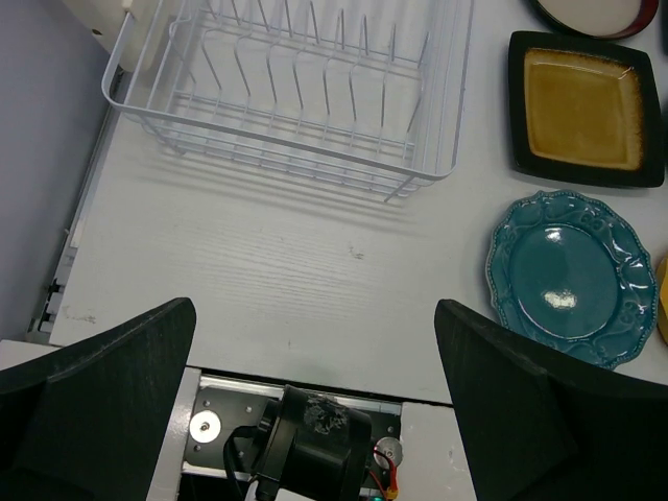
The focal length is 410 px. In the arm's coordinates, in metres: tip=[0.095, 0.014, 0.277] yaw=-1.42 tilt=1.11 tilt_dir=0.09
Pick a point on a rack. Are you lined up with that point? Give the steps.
Rack: at (292, 104)
Where the gripper would land if it went straight down: (290, 333)
Gap right in the picture: about -0.005 m
Gap up in the picture: about 0.261 m
Picture right, in the arm's axes = (cos(yaw), sin(yaw)) = (cos(-1.42), sin(-1.42)) = (0.150, -0.989)
Picture up, in the arm's axes = (-sin(yaw), cos(yaw)) = (0.989, 0.150)
Move = gap right * picture right + gap up * picture up = -0.005 * (0.150, -0.989) + 0.261 * (0.989, 0.150) = (0.257, 0.044) m
New position = tip + move = (0.095, 0.014) + (0.257, 0.044) = (0.352, 0.058) m
Length of the move = sqrt(0.257^2 + 0.044^2) = 0.261 m
Lined up (within 0.02 m)? 0.261 >= 0.02, so no
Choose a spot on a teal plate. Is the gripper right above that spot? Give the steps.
Teal plate: at (569, 277)
Where the gripper would land if it went straight down: (290, 333)
Gap right in the picture: about 0.310 m
Gap up in the picture: about 0.065 m
Picture right, in the arm's axes = (cos(yaw), sin(yaw)) = (cos(-1.42), sin(-1.42)) = (0.150, -0.989)
Picture up, in the arm's axes = (-sin(yaw), cos(yaw)) = (0.989, 0.150)
Move = gap right * picture right + gap up * picture up = 0.310 * (0.150, -0.989) + 0.065 * (0.989, 0.150) = (0.111, -0.297) m
New position = tip + move = (0.095, 0.014) + (0.111, -0.297) = (0.206, -0.283) m
Length of the move = sqrt(0.111^2 + (-0.297)^2) = 0.317 m
Lined up (within 0.02 m)? 0.317 >= 0.02, so no
